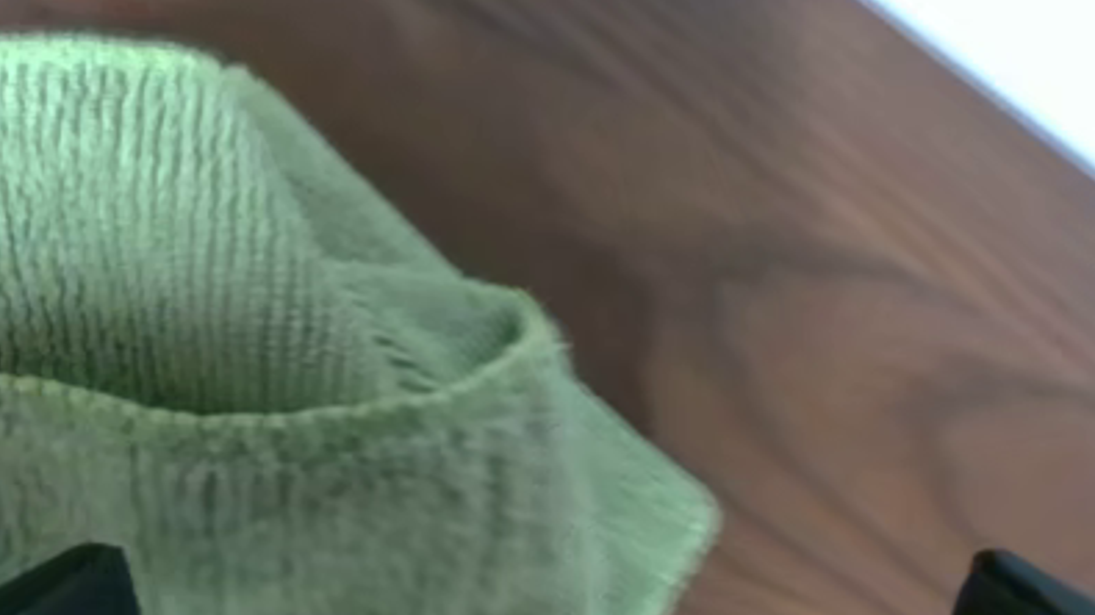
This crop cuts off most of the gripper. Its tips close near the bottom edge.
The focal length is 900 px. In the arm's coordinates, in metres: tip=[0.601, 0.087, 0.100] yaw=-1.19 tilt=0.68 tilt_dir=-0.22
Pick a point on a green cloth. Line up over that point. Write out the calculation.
Green cloth: at (51, 317)
Going straight down, the gripper lands at: (466, 560)
Gap right in the picture ≈ -0.047 m
Gap up in the picture ≈ 0.030 m
Picture right, in the arm's axes = (cos(yaw), sin(yaw)) = (cos(-1.19), sin(-1.19)) = (0.372, -0.928)
Picture up, in the arm's axes = (-sin(yaw), cos(yaw)) = (0.928, 0.372)
Move = gap right · picture right + gap up · picture up = -0.047 · (0.372, -0.928) + 0.030 · (0.928, 0.372) = (0.010, 0.055) m
New position = tip + move = (0.601, 0.087) + (0.010, 0.055) = (0.611, 0.142) m
Distance to move = √(0.010² + 0.055²) = 0.056 m
Lined up before moving (within 0.02 m)? 0.056 ≥ 0.02, so no
